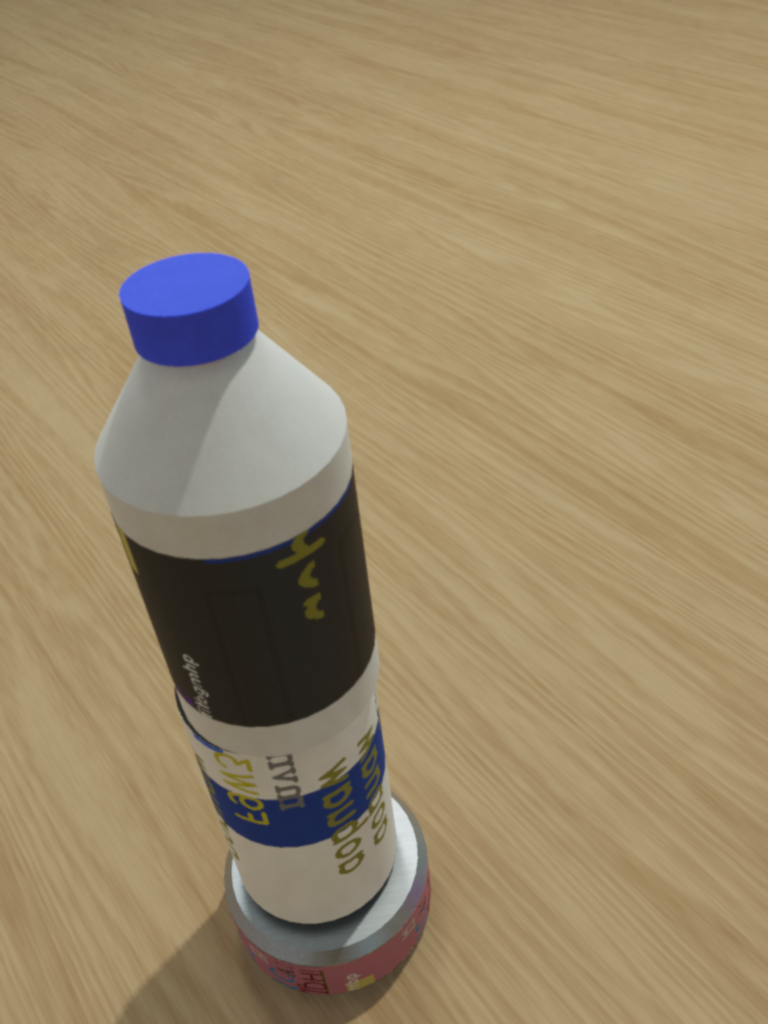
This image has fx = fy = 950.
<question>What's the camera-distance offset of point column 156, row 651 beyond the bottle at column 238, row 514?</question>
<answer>12.1 inches</answer>
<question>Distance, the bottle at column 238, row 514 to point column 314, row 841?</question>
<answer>6.1 inches</answer>
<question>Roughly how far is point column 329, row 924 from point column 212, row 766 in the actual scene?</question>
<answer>4.2 inches</answer>
